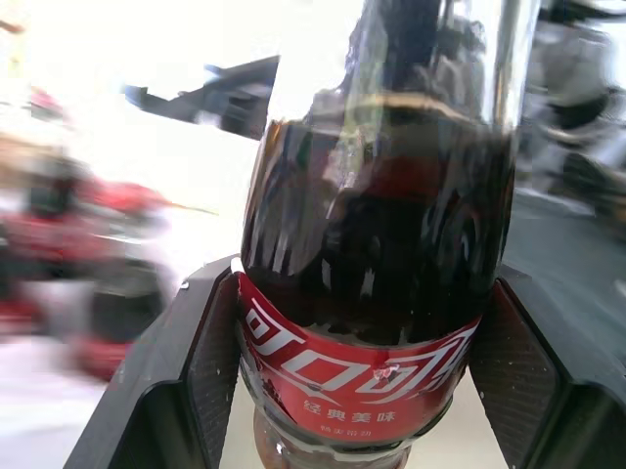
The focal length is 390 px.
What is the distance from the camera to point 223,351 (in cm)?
7.3

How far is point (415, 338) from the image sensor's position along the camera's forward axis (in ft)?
0.211

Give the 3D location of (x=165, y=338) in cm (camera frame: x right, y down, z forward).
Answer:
(-2.5, 1.7, 6.5)

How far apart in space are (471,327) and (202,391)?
5.0 centimetres

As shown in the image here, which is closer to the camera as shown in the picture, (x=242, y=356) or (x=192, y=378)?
(x=192, y=378)

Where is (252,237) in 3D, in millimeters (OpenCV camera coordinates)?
(-11, 0, 71)

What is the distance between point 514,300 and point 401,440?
1.38 inches

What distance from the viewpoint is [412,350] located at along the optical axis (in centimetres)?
6.5

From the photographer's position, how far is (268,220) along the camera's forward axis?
0.067 meters

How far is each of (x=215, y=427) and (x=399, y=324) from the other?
38 millimetres

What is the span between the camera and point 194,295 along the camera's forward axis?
0.074m

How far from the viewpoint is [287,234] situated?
2.54 inches

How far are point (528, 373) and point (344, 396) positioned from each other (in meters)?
0.031

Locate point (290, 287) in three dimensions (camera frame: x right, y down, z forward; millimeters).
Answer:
(-4, 9, 65)

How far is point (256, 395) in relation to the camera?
8.1 centimetres

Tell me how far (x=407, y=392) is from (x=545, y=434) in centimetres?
2.2

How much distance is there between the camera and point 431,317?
0.064 metres

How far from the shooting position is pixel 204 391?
0.065m

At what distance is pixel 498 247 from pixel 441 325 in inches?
0.69
